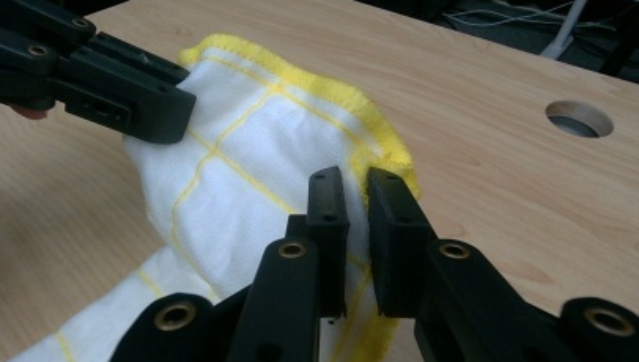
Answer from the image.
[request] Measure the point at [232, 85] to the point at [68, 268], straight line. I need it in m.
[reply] Roughly 0.170 m in a straight line.
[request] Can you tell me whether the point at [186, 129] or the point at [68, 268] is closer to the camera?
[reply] The point at [186, 129], by the look of it.
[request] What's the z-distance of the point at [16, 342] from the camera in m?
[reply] Close to 0.176 m.
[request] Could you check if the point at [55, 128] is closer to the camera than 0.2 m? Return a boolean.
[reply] false
